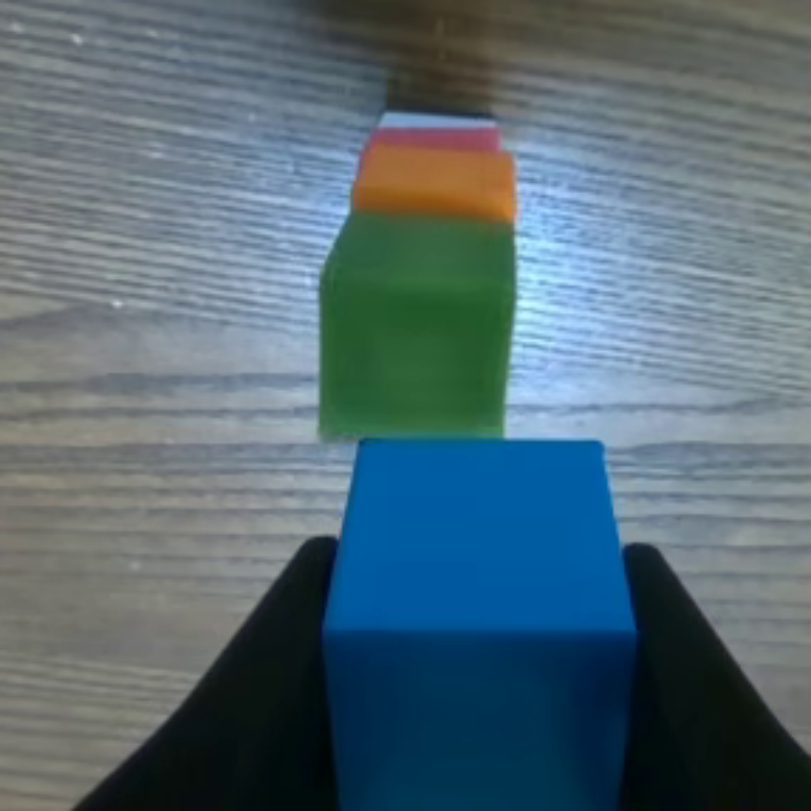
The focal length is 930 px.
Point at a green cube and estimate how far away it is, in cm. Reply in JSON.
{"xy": [413, 326], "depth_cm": 12.7}
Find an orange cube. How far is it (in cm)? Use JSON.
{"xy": [436, 182], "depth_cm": 14.9}
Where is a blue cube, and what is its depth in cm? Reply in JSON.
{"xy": [478, 535], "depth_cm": 8.5}
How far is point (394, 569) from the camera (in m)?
0.081
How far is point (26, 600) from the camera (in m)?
0.273
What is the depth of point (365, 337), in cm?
12.8
